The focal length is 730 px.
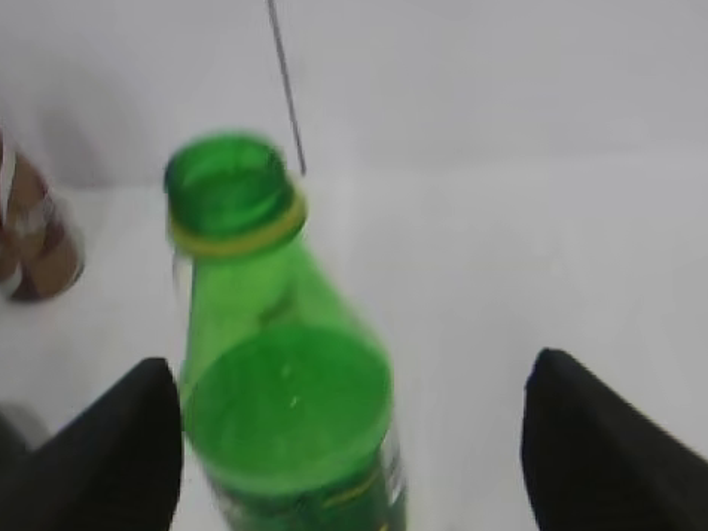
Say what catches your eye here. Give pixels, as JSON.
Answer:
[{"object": "sprite", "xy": [307, 438]}]

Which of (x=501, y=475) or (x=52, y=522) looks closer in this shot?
(x=52, y=522)

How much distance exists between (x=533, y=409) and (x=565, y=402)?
15 millimetres

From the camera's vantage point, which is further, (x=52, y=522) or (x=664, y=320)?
(x=664, y=320)

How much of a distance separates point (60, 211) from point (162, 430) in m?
0.390

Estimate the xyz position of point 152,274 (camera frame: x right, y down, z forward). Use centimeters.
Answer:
(-12.8, 0.6, 46.5)

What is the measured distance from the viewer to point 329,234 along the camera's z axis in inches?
18.67

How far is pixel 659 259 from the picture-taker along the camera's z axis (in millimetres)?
405

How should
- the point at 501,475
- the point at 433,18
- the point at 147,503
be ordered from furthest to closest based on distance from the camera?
the point at 433,18
the point at 501,475
the point at 147,503

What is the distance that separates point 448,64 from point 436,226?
0.350 feet

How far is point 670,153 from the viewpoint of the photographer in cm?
47.6

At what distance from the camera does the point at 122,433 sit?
0.096 meters

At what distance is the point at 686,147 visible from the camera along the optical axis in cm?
47.7

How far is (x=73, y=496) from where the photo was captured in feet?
0.269

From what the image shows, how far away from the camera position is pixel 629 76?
0.466 m

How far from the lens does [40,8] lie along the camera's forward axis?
18.29 inches

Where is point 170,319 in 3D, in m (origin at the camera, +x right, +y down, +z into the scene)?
(-0.108, 0.031, 0.430)

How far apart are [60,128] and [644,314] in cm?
40.9
